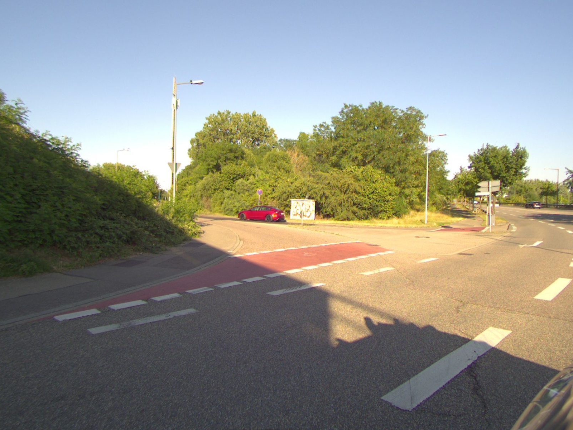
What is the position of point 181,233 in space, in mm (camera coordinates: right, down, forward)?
(-4261, 716, 14244)

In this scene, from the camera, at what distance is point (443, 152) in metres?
45.9

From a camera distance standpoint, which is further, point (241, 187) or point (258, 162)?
point (258, 162)

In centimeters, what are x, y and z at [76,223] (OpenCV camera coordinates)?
(-565, 21, 932)

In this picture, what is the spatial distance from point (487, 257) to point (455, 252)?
1396 mm

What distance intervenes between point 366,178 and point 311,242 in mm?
24043

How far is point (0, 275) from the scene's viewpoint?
6410 mm

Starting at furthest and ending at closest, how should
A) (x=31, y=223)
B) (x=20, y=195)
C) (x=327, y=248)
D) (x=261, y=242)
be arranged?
(x=261, y=242)
(x=327, y=248)
(x=20, y=195)
(x=31, y=223)

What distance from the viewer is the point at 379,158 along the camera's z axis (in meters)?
43.7

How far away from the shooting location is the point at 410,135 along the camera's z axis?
47.0 metres

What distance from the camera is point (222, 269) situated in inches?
336

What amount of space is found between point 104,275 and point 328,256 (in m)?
6.26

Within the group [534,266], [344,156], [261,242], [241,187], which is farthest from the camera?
[344,156]

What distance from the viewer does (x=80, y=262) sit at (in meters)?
7.99

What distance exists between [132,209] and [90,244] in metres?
4.31

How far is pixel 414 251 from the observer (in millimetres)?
12955

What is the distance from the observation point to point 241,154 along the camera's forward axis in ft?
170

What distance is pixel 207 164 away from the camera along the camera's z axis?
5123 cm

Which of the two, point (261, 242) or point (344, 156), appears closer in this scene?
point (261, 242)

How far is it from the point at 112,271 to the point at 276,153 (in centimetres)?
3918

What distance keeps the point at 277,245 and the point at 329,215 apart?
26.6m

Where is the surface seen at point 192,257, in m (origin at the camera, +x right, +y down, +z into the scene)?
(-2.68, 1.16, 10.04)

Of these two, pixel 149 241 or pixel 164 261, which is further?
pixel 149 241
